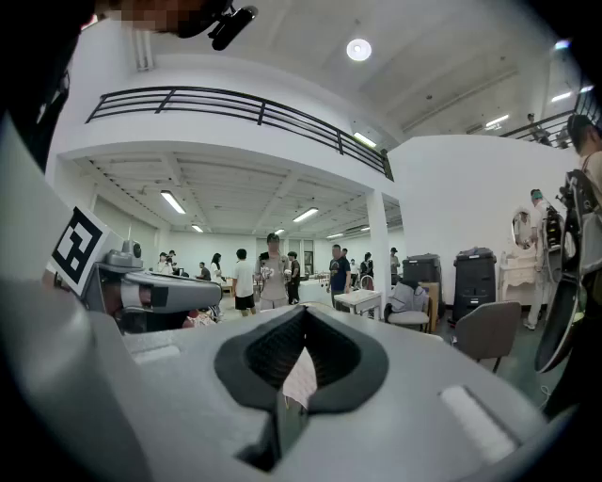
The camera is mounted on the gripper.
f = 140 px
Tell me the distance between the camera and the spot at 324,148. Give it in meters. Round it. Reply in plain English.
The spot at 324,148 sits about 2.0 meters away.
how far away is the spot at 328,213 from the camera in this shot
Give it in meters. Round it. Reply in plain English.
The camera is 4.3 meters from the spot at 328,213.
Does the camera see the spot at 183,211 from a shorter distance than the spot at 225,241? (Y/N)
Y.
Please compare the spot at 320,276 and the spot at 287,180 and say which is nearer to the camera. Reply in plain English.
The spot at 287,180 is closer to the camera.
